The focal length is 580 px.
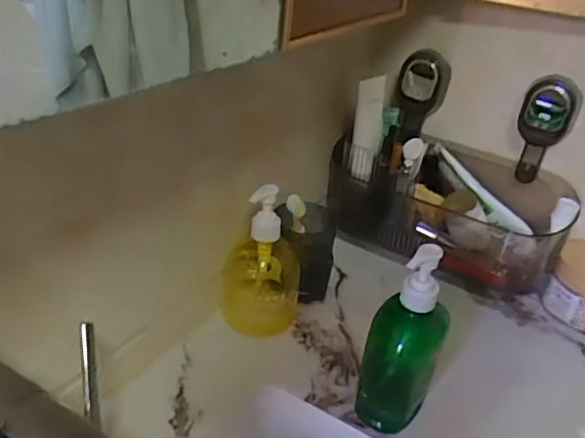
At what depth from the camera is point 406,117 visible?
0.79 meters

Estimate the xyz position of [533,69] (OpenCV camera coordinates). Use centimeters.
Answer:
(29.7, -18.5, 71.0)

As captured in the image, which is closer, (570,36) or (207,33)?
(570,36)

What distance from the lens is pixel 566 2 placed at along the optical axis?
25.97 inches

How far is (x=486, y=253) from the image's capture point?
28.08 inches

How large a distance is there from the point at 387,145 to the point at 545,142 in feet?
0.62

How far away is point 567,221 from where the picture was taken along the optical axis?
2.195 feet

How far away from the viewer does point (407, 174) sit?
0.73m

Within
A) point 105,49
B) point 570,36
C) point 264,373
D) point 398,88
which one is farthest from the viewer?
point 105,49

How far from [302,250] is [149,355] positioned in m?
0.20

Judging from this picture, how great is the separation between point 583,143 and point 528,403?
0.31m

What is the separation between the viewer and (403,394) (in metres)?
0.52

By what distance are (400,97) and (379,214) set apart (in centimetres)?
16.1

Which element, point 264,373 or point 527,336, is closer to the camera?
point 264,373

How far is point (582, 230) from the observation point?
28.48 inches

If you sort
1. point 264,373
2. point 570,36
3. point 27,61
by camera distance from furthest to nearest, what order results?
point 27,61
point 570,36
point 264,373

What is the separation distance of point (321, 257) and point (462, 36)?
0.33 metres

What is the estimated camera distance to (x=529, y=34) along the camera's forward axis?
67.8cm

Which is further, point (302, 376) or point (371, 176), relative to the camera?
point (371, 176)

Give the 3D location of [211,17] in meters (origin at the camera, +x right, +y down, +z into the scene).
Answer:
(-0.153, -0.381, 1.087)

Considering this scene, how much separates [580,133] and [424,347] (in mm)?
363

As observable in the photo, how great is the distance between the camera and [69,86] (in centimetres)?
110.3

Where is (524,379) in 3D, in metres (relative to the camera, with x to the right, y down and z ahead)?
(0.253, 0.175, 0.630)
